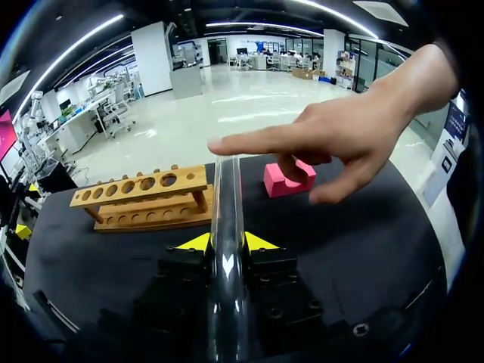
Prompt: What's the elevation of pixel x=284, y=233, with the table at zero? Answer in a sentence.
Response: Measured up from the table, pixel x=284, y=233 is at 0.000 m.

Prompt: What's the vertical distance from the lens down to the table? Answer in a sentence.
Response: The camera is 0.206 m above the table.

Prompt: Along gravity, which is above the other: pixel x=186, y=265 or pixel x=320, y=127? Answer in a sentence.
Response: Of pixel x=186, y=265 and pixel x=320, y=127, pixel x=320, y=127 is higher.

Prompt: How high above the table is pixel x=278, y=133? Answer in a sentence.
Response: Pixel x=278, y=133 is 0.150 m above the table.

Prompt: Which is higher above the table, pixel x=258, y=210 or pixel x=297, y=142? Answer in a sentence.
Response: The one that's higher is pixel x=297, y=142.

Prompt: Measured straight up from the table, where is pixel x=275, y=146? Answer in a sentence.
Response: Relative to the table, the height of pixel x=275, y=146 is 0.141 m.

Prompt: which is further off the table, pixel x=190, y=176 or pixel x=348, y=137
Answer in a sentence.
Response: The one that's higher is pixel x=348, y=137.

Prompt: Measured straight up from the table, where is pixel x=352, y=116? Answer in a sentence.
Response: Measured up from the table, pixel x=352, y=116 is at 0.168 m.

